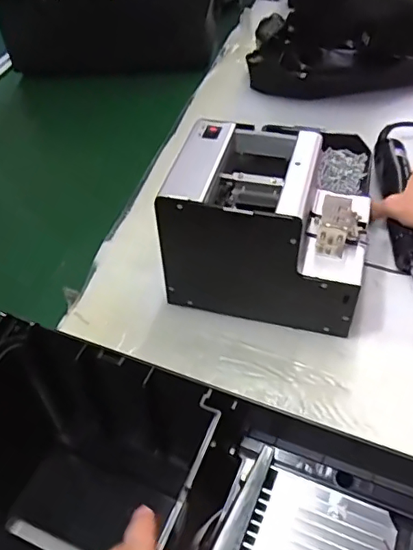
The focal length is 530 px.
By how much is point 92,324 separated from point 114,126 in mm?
691

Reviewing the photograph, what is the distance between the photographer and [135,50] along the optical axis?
886mm

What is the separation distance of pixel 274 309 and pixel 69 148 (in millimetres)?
881

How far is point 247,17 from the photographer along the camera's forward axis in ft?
3.048

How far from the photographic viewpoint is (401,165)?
629 millimetres

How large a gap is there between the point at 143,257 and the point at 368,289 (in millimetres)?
244

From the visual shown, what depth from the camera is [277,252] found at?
0.450 m

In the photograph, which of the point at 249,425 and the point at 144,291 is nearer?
the point at 249,425

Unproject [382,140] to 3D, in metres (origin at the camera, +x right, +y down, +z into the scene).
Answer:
(0.218, -0.166, 0.659)

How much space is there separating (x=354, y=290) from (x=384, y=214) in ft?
0.511

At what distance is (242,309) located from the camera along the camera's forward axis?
0.520 meters

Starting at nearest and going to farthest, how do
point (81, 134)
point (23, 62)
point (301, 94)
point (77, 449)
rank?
point (77, 449)
point (301, 94)
point (23, 62)
point (81, 134)

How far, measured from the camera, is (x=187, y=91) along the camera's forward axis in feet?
3.106

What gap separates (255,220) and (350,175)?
0.745 ft

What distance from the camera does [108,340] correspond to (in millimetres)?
515

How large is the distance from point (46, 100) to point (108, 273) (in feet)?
2.120

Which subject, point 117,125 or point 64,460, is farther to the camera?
point 117,125

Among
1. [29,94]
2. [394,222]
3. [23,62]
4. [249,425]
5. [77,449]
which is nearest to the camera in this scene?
[249,425]

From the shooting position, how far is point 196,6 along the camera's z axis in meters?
0.889

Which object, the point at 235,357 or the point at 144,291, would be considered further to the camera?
the point at 144,291

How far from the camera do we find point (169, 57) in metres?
0.888

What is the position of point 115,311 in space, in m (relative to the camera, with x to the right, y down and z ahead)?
(-0.093, 0.038, 0.541)

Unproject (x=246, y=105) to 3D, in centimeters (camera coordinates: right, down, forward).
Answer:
(6.1, -26.0, 81.6)
